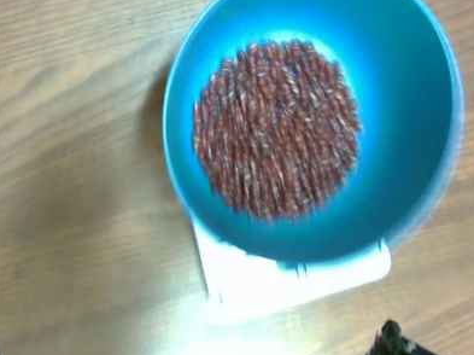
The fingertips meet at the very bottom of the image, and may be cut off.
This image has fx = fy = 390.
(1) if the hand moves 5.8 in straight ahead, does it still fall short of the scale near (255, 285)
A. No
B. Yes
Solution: B.
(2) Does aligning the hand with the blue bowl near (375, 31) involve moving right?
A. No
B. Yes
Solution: B.
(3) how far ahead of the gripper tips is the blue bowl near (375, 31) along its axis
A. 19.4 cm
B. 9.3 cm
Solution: A.
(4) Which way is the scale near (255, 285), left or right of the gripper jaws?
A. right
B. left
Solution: A.
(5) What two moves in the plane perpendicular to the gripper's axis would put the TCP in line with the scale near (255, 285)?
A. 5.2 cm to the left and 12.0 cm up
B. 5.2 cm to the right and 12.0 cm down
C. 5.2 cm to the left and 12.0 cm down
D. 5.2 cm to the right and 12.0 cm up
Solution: B.
